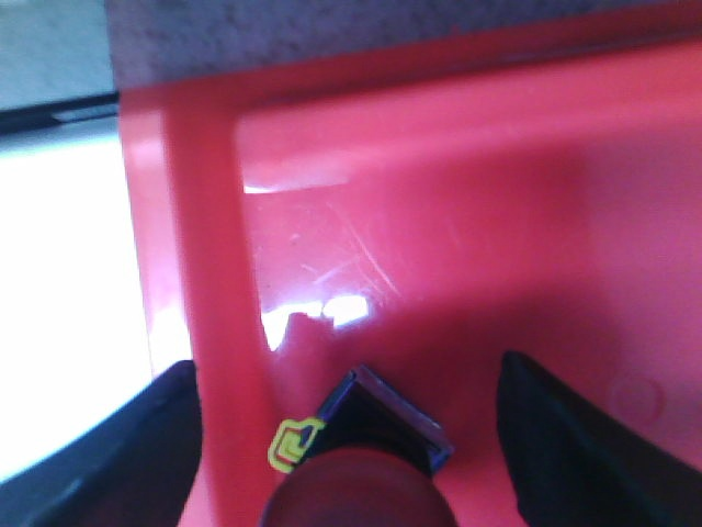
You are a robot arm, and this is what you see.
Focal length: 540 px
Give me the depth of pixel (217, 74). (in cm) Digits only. 14.4
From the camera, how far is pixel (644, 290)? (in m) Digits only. 0.167
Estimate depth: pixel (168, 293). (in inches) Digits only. 5.8
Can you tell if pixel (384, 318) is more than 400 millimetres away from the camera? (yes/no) no
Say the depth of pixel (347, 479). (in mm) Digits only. 97
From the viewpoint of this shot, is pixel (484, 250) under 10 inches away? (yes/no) yes
